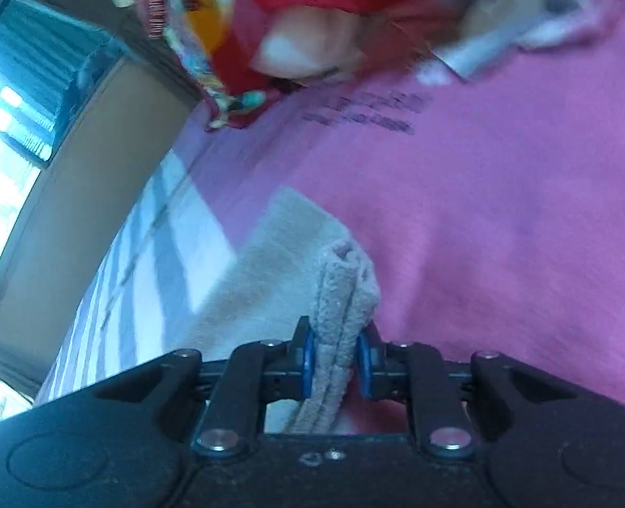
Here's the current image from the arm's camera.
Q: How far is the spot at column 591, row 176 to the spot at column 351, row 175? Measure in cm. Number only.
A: 15.9
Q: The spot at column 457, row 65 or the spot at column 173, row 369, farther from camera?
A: spot at column 457, row 65
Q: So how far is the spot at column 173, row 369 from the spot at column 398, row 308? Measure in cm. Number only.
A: 10.6
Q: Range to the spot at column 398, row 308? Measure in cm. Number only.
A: 16.6
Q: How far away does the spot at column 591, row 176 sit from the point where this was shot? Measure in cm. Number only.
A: 11.7
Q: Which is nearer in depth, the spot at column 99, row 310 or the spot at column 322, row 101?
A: spot at column 322, row 101
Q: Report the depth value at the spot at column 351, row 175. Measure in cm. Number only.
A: 25.4
